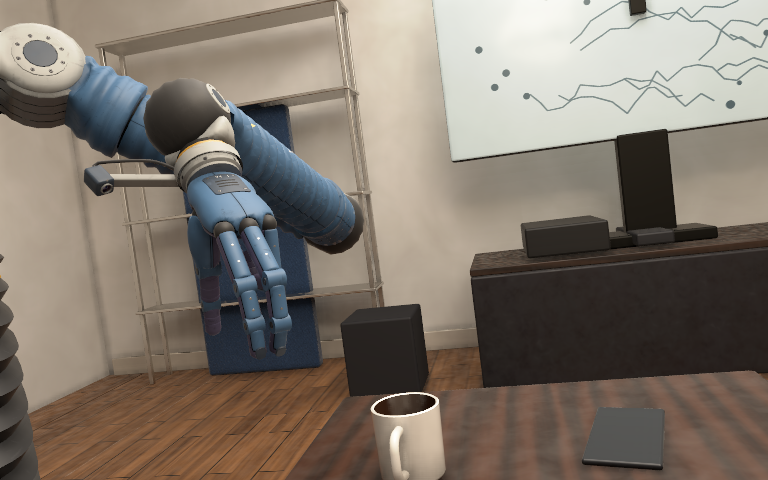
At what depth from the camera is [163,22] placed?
3.30 meters

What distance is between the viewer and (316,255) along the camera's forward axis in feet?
10.65

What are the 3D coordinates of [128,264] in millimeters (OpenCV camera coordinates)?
(-1466, 141, 3457)

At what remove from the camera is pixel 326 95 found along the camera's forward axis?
294.1 centimetres

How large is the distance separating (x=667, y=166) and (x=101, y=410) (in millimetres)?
2741

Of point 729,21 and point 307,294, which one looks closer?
point 729,21

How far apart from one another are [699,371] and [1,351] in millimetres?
2235

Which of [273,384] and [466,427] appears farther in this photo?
[273,384]

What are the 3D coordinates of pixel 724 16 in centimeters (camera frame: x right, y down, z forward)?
(135.1, -88.7, 239.1)

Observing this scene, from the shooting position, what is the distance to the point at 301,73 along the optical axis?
10.426ft

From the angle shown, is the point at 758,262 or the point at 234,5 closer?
the point at 758,262

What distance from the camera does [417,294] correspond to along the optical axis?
10.373 feet

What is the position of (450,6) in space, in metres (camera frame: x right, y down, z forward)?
(0.285, -1.000, 2.581)

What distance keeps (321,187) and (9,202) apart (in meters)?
2.74

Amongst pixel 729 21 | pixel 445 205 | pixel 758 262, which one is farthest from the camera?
pixel 445 205

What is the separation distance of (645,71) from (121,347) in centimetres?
309.4

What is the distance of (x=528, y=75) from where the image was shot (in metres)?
2.55

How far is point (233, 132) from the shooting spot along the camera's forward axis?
2.031 feet

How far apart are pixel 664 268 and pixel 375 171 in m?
1.49

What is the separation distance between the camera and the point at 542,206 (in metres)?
3.01

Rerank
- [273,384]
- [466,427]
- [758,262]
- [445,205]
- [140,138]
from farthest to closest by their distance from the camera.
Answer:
1. [445,205]
2. [273,384]
3. [758,262]
4. [140,138]
5. [466,427]

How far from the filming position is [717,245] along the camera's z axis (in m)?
2.21

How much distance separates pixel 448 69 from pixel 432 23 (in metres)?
0.56
